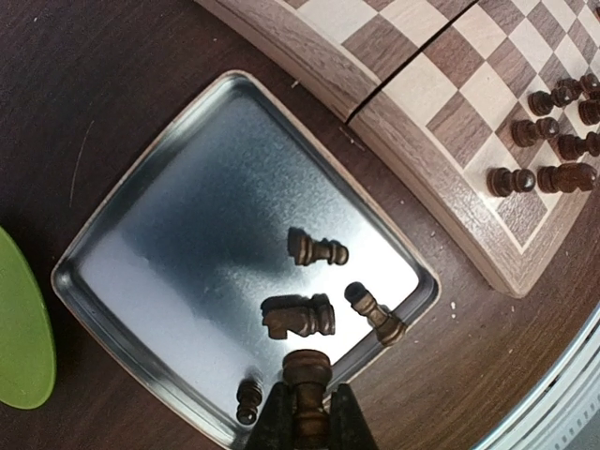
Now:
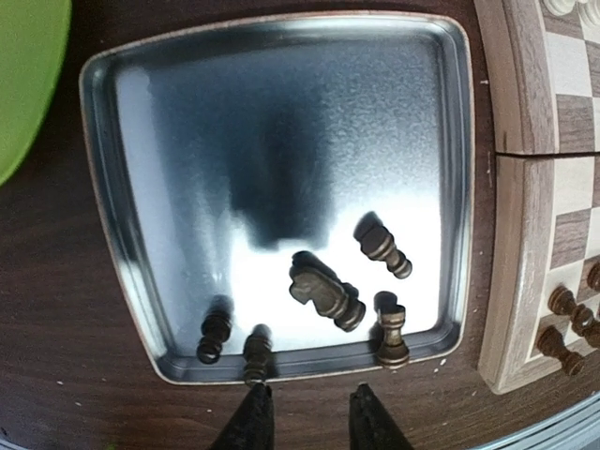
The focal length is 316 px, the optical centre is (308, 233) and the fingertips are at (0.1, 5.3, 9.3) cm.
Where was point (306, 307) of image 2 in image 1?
[290, 338]
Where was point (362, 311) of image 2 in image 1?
[330, 313]
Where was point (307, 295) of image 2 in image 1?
[282, 329]
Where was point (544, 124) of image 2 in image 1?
[348, 75]
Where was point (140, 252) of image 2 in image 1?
[167, 374]
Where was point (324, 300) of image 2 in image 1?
[294, 323]
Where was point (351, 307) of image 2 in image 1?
[319, 315]
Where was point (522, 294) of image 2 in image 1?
[456, 208]
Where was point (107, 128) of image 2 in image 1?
[93, 308]
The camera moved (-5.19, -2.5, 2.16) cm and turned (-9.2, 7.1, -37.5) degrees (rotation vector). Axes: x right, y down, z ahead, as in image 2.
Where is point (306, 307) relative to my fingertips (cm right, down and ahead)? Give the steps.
Same point in image 1: (290, 338)
Lens distortion: small
Without the rotation = (290, 338) rotated by (9.2, -7.1, 37.5) degrees = (210, 245)
Parallax in x = 210 - 306 = -96 px
Pixels from centre = 210 - 308 = -98 px
Depth = (focal length · move right - pixels from centre · move ahead) / parallax = (316 · (-5.19) - (-98) · 2.16) / (-96) = (-1640.04 - (-211.68)) / (-96) = -1428.36 / (-96) = 14.9 cm
Right of the camera = (x - centre x) · depth / focal length = (306 - 308) · 14.9 / 316 = -0.1 cm
Down from the camera = (y - centre y) · depth / focal length = (307 - 233) · 14.9 / 316 = 3.5 cm
From the fingertips = (right, down, depth) - fingertips = (-0.1, 3.5, 14.9) - (0.1, 5.3, 9.3) = (-0.2, -1.8, 5.6) cm
Would the fingertips close on that exact spot? no
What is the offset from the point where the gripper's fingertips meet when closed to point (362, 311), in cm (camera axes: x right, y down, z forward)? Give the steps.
Same point in image 1: (330, 313)
Lens distortion: small
Without the rotation = (330, 313) rotated by (9.2, -7.1, 37.5) degrees = (257, 249)
Parallax in x = 257 - 362 = -105 px
Pixels from centre = 257 - 308 = -51 px
Depth = (focal length · move right - pixels from centre · move ahead) / parallax = (316 · (-5.19) - (-51) · 2.16) / (-105) = (-1640.04 - (-110.16)) / (-105) = -1529.88 / (-105) = 14.6 cm
Right of the camera = (x - centre x) · depth / focal length = (362 - 308) · 14.6 / 316 = 2.5 cm
Down from the camera = (y - centre y) · depth / focal length = (311 - 233) · 14.6 / 316 = 3.6 cm
From the fingertips = (right, down, depth) - fingertips = (2.5, 3.6, 14.6) - (0.1, 5.3, 9.3) = (2.4, -1.7, 5.3) cm
Would the fingertips close on that exact spot? no
